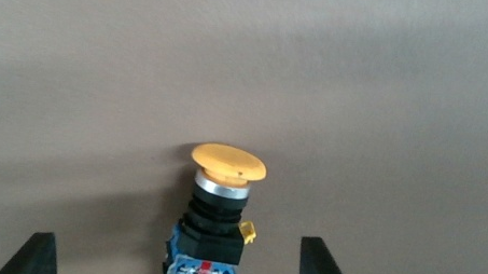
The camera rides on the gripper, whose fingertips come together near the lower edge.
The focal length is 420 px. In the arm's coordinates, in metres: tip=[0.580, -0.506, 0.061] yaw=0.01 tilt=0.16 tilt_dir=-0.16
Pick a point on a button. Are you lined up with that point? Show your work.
Button: pixel (214, 224)
Where the gripper would land: (167, 201)
Offset right in the picture: about 0.022 m
Offset up in the picture: about -0.004 m
Picture right, in the arm's axes = (cos(yaw), sin(yaw)) = (cos(0.01), sin(0.01)) = (1.000, 0.010)
Picture up, in the arm's axes = (-sin(yaw), cos(yaw)) = (-0.010, 1.000)
Move = offset right * picture right + offset up * picture up = 0.022 * (1.000, 0.010) + (-0.004) * (-0.010, 1.000) = (0.022, -0.004) m
Target = tip + move = (0.580, -0.506) + (0.022, -0.004) = (0.602, -0.510) m
Length of the move = sqrt(0.022^2 + (-0.004)^2) = 0.022 m
Lined up (within 0.02 m)? 0.022 >= 0.02, so no
